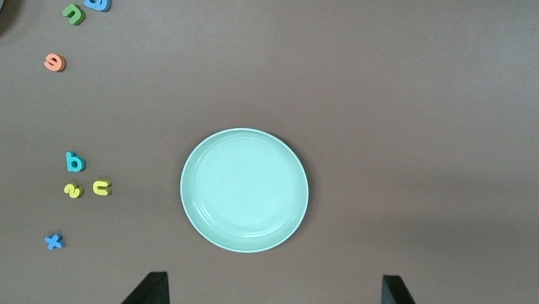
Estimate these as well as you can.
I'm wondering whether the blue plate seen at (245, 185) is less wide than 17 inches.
Yes
